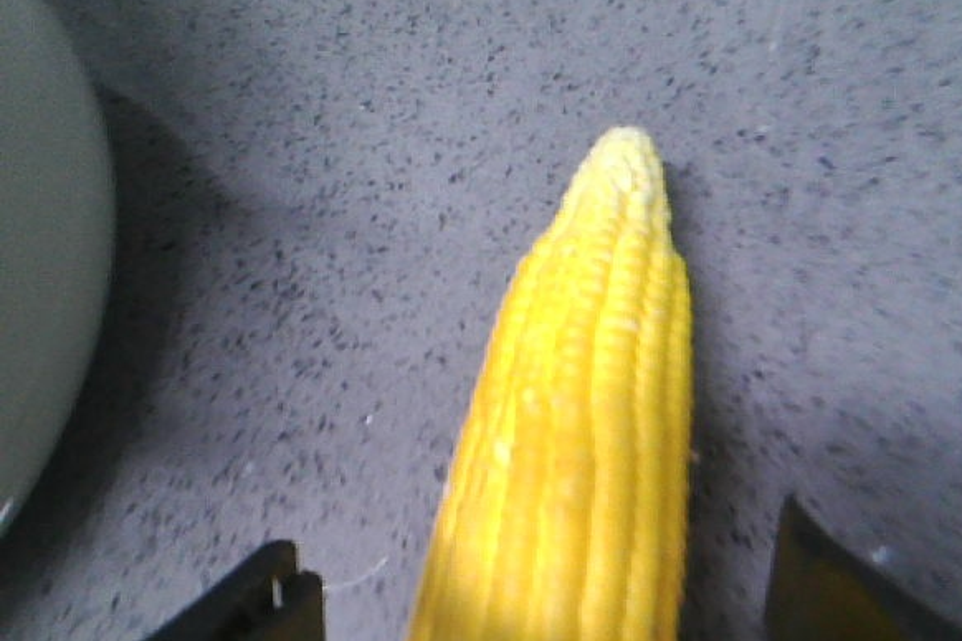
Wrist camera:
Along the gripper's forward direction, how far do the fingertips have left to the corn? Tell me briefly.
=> 30 millimetres along the approach axis.
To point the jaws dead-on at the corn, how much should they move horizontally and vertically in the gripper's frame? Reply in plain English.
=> 5 millimetres to the right and 0 millimetres up, then it's aligned.
